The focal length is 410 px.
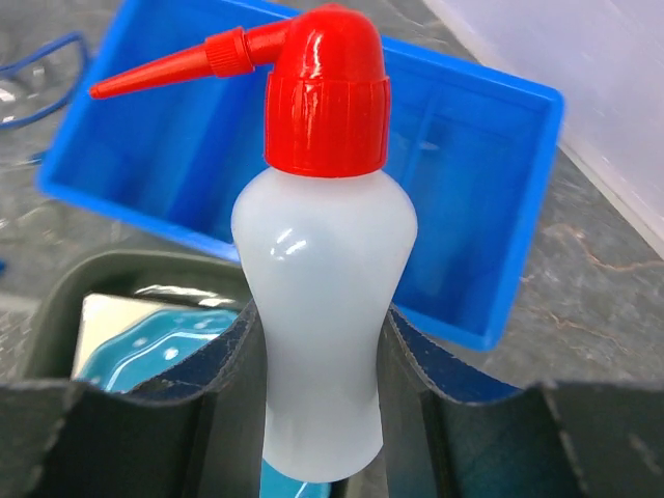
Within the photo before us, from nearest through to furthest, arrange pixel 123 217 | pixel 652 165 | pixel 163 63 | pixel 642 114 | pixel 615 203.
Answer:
pixel 163 63, pixel 123 217, pixel 642 114, pixel 652 165, pixel 615 203

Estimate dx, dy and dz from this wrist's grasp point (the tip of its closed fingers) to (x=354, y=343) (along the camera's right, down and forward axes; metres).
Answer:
(0.009, 0.006, -0.033)

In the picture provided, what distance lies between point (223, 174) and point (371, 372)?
289mm

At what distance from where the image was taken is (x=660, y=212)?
353 millimetres

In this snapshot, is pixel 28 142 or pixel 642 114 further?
pixel 28 142

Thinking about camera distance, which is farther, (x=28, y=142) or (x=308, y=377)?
(x=28, y=142)

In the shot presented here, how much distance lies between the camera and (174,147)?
1.243 feet

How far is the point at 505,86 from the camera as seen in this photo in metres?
0.296

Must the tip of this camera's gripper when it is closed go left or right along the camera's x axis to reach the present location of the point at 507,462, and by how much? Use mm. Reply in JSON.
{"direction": "right", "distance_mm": 21}

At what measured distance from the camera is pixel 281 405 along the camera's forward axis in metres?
0.126

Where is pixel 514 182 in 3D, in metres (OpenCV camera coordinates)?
(0.143, -0.053, 0.313)

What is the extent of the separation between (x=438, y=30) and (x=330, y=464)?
40.9cm

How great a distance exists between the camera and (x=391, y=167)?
370 mm

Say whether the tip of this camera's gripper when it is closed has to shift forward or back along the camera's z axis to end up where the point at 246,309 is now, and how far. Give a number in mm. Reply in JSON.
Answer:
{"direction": "back", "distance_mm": 25}

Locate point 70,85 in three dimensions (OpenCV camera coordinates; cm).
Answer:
(-25.7, -16.3, 39.7)

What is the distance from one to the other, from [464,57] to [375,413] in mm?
372

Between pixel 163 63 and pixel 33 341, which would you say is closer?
pixel 163 63

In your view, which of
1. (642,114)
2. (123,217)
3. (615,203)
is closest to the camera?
(123,217)

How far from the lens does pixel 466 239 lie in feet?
1.165

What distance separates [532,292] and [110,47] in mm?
399

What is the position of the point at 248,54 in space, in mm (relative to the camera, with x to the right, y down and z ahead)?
(-19, -47, 96)

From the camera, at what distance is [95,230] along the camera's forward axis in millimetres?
371

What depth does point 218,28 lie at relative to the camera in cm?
34.8

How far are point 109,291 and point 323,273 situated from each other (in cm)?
29.1

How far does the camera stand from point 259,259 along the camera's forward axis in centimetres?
10.4

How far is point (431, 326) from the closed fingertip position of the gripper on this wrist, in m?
0.139

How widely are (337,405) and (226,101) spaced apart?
29.1 cm
